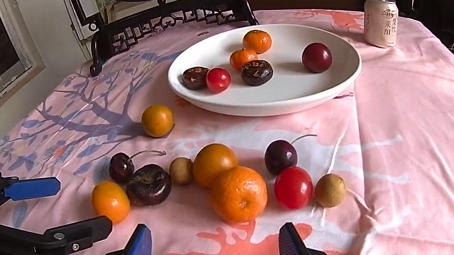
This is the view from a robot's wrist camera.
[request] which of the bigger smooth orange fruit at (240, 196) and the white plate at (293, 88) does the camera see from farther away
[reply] The white plate is farther.
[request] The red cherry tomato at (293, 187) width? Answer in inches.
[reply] Something like 1.1 inches.
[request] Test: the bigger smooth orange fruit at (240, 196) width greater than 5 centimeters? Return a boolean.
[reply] False
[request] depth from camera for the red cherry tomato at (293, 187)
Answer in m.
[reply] Depth: 0.173 meters.
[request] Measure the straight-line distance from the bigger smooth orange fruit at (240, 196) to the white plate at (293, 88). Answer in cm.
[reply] approx 18.0 centimeters
